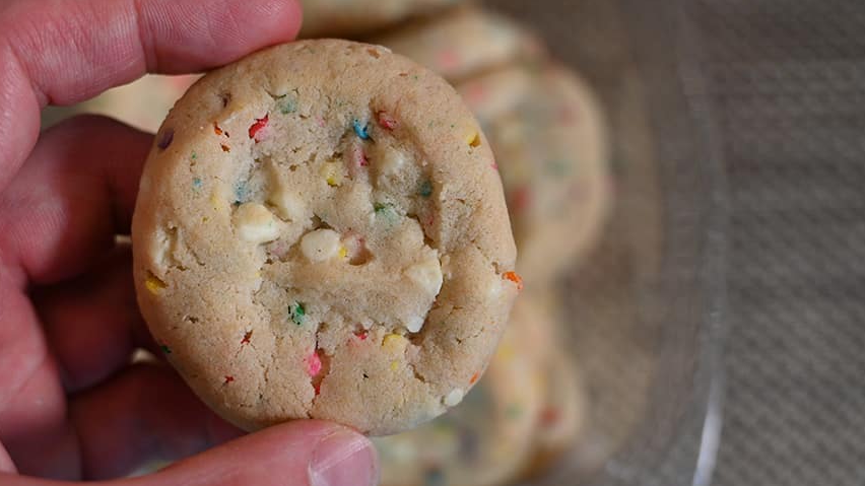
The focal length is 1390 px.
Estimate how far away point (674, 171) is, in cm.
32.0
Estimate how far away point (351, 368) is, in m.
0.216
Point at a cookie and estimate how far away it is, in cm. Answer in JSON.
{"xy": [323, 237], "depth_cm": 21.6}
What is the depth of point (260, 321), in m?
0.218
